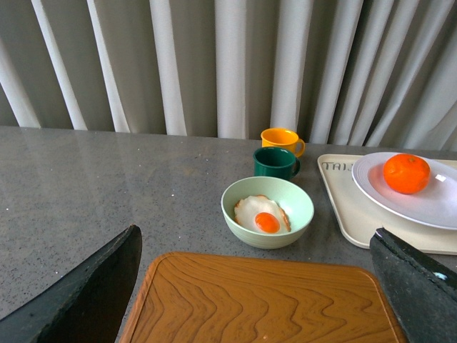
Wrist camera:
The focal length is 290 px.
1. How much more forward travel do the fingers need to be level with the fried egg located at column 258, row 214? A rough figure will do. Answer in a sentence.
The fried egg located at column 258, row 214 is 0.27 m ahead.
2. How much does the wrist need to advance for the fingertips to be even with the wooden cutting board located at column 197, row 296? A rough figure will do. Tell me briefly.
0.14 m forward.
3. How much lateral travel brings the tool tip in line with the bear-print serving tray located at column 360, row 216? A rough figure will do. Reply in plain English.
Roughly 0.21 m right for the bear-print serving tray located at column 360, row 216.
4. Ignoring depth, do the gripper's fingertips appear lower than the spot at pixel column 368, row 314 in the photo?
No.
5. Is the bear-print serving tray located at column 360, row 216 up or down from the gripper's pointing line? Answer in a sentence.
To aim directly at the bear-print serving tray located at column 360, row 216, the end effector must shift, in its own frame, down.
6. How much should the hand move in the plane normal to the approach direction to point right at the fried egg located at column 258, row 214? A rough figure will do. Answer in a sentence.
To center the fried egg located at column 258, row 214 on the tool axis, the gripper moves 0.04 m right and 0.20 m down.
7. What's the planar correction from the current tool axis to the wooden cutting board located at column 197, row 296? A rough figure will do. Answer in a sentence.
To center the wooden cutting board located at column 197, row 296 on the tool axis, the gripper moves 0.04 m left and 0.22 m down.
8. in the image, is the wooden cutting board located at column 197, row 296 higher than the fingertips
No.
